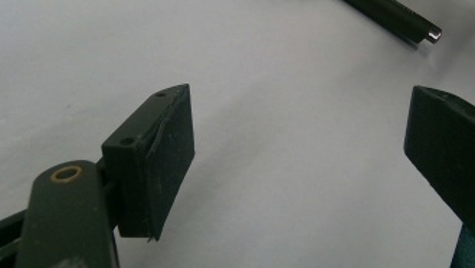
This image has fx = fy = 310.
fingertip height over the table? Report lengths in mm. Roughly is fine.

about 53 millimetres

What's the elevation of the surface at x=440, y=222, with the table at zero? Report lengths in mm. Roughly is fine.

about 0 millimetres

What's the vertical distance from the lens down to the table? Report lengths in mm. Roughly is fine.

about 139 millimetres

